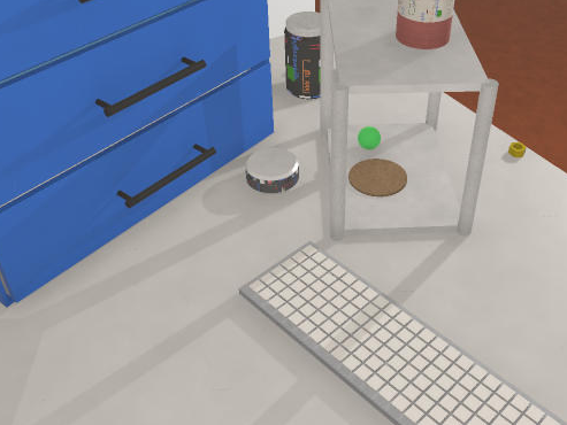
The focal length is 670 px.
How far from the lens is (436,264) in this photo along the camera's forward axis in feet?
3.088

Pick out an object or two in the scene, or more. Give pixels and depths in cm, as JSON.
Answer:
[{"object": "keyboard", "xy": [419, 379], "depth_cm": 78.2}, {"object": "jar", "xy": [303, 54], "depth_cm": 121.6}, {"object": "can", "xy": [271, 170], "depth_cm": 106.1}, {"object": "ball", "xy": [369, 138], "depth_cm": 110.5}]

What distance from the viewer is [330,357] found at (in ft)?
2.674

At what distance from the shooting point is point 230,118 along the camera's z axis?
1080 mm

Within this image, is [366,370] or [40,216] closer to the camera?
[366,370]

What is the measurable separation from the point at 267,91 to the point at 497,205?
0.418m

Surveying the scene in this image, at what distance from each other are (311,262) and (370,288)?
0.305 feet

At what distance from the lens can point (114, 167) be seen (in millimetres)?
936

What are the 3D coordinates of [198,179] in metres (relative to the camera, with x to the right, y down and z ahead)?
(-0.134, -0.052, 1.084)

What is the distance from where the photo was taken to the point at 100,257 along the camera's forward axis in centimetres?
97.9

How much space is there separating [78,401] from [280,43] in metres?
0.908

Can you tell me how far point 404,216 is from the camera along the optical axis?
100.2 cm

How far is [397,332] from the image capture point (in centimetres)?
83.8

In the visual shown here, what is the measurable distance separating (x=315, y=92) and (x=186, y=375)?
635 mm

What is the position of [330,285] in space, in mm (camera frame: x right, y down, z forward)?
(63, 97, 902)

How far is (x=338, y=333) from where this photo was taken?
0.838 metres
